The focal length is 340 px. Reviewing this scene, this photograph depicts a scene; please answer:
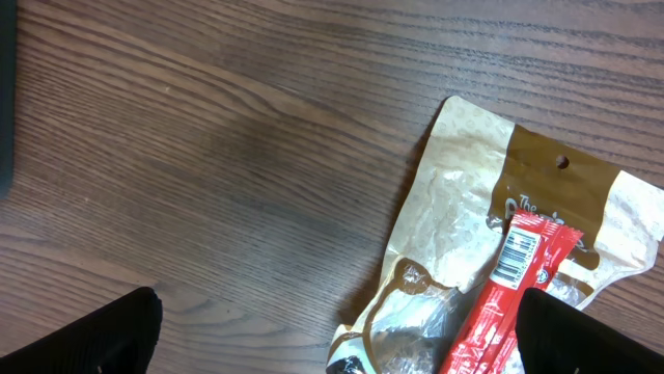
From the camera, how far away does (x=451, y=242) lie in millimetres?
194

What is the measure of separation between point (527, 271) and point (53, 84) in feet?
1.012

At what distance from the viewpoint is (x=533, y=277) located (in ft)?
0.589

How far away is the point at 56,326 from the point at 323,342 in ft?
0.717

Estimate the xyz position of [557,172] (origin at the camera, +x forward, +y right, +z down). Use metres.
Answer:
(0.197, 0.133, -0.009)

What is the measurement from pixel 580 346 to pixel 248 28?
0.206 metres

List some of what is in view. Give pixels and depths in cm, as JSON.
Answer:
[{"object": "barcode", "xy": [516, 278], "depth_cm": 18.1}]

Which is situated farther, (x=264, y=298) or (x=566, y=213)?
(x=264, y=298)

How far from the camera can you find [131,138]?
22.1 cm

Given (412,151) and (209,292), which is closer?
(412,151)

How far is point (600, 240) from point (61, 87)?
0.346 metres

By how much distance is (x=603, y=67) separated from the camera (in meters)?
0.185

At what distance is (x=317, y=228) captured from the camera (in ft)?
0.742

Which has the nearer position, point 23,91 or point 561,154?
point 561,154

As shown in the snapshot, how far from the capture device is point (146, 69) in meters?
0.208

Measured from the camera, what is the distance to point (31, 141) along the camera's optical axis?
22.8 cm

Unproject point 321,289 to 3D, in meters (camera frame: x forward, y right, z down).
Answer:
(0.238, -0.008, 0.071)

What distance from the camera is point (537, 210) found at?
0.639 feet
